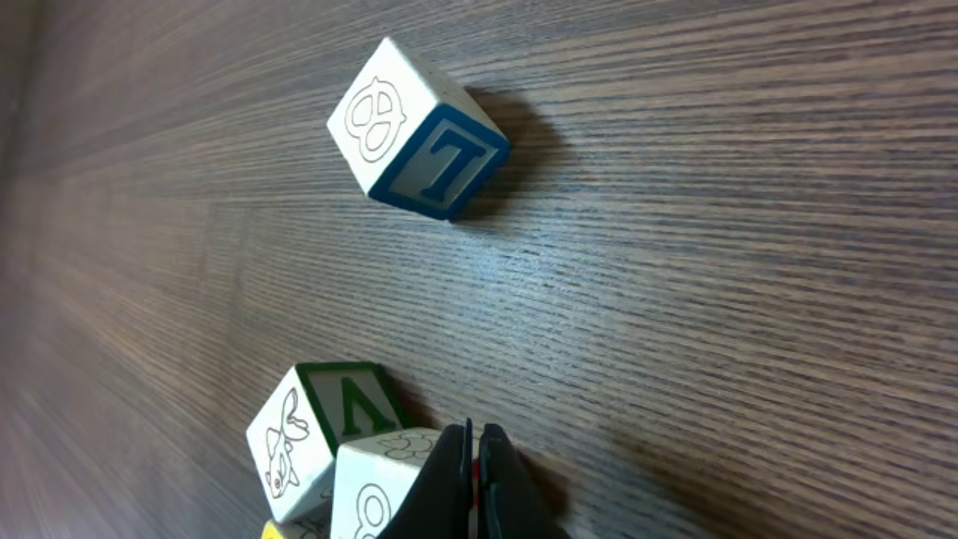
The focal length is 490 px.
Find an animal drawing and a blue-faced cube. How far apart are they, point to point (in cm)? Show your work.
Animal drawing: pixel (294, 428), depth ≈ 12.4 cm
Blue-faced cube: pixel (424, 147), depth ≈ 11.4 cm
Difference across the image ≈ 7.8 cm
Depth difference = 12.4 − 11.4 = 1.0 cm
Total distance = √(difference across the image² + depth difference²) = √(7.8² + 1.0²) = 7.9 cm
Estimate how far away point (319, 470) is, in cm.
11.6
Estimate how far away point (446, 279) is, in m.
0.14
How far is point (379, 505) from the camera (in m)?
0.10
